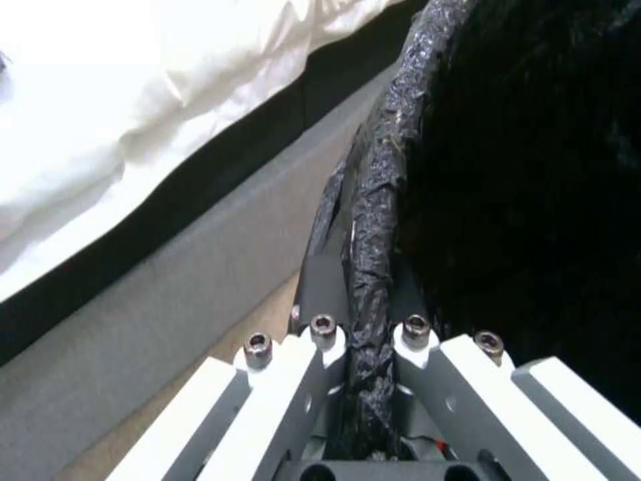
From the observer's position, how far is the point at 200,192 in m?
0.43

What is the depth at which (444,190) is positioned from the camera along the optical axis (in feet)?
0.63

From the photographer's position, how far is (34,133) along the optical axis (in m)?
0.22

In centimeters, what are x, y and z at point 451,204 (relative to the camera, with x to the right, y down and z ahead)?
(7.8, -1.8, 19.6)

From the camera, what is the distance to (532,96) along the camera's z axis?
167 mm

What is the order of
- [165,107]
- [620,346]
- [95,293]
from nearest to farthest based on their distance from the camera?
[620,346] → [165,107] → [95,293]

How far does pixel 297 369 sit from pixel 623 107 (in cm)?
19.1

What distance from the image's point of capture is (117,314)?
0.40 metres

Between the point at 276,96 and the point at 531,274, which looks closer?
the point at 531,274

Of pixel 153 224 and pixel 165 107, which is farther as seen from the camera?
pixel 153 224

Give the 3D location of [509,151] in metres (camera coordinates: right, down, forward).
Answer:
(0.106, -0.039, 0.183)

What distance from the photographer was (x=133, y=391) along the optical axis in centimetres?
45.9

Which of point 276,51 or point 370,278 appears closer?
point 370,278

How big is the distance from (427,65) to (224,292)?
464 mm

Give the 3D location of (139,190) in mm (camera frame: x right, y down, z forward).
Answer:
(-167, -37, 299)

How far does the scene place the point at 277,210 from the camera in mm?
555

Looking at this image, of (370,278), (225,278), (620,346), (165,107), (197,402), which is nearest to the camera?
(197,402)

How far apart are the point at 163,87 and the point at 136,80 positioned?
3.0cm

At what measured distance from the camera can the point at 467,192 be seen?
0.636ft

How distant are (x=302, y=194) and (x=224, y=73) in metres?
0.26

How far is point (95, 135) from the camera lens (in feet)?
0.82

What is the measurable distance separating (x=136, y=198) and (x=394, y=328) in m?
0.28
